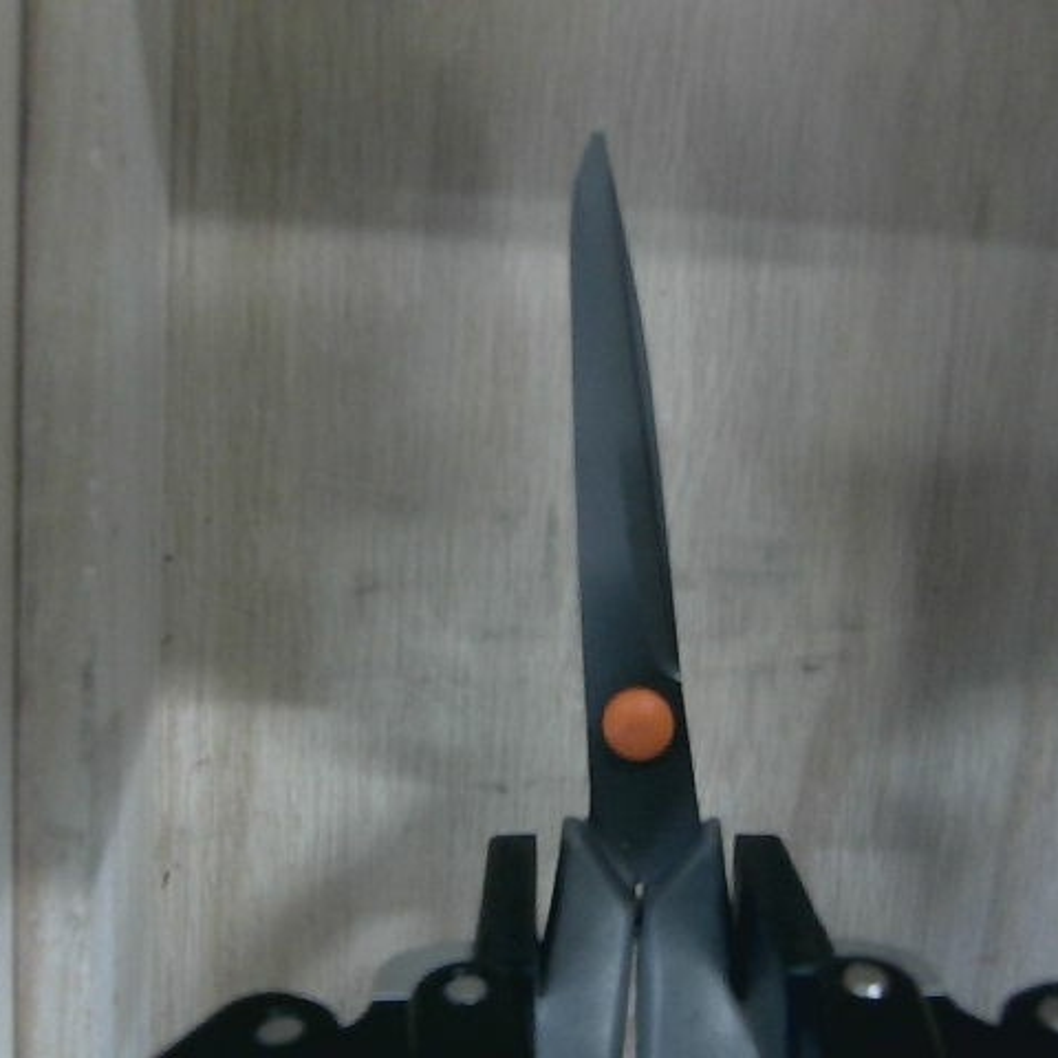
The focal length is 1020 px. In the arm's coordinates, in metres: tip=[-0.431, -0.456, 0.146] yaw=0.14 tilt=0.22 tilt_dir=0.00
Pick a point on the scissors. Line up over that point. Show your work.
Scissors: pixel (664, 959)
Going straight down, the gripper lands at: (633, 898)
Error right in the image ≈ -0.001 m
Error up in the image ≈ 0.000 m
Image right, in the arm's axes = (cos(yaw), sin(yaw)) = (cos(0.14), sin(0.14)) = (0.990, 0.140)
Image up, in the arm's axes = (-sin(yaw), cos(yaw)) = (-0.140, 0.990)
Move = error right * image right + error up * image up = -0.001 * (0.990, 0.140) + 0.000 * (-0.140, 0.990) = (-0.001, 0.000) m
Target = tip + move = (-0.431, -0.456) + (-0.001, 0.000) = (-0.432, -0.456) m
Distance to move = sqrt((-0.001)^2 + 0.000^2) = 0.001 m
Lined up already (within 0.02 m)? 0.001 < 0.02, so yes
